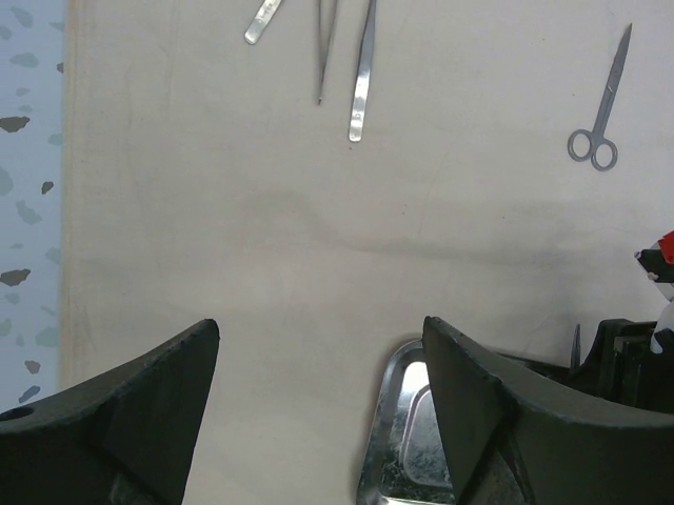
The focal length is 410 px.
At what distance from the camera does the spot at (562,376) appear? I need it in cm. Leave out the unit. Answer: 37.2
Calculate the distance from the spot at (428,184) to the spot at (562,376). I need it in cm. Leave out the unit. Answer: 21.5
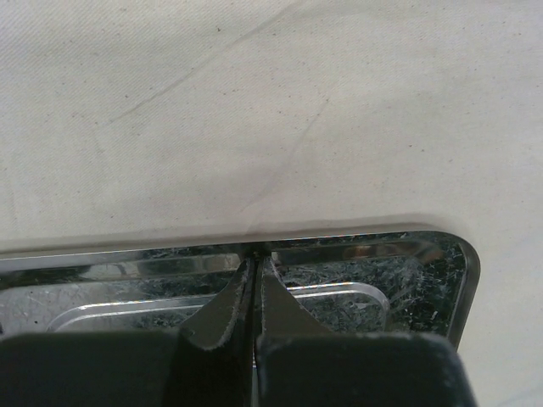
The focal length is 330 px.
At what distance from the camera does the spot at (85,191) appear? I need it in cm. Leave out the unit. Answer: 12.4
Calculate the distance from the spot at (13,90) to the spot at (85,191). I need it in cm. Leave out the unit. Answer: 3.9
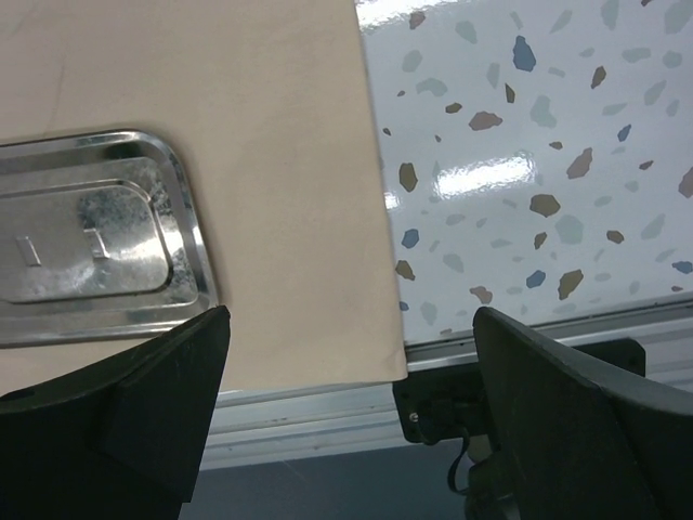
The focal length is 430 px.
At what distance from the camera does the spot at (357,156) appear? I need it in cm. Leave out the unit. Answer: 29.4
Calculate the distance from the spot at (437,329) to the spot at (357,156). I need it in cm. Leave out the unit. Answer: 15.2
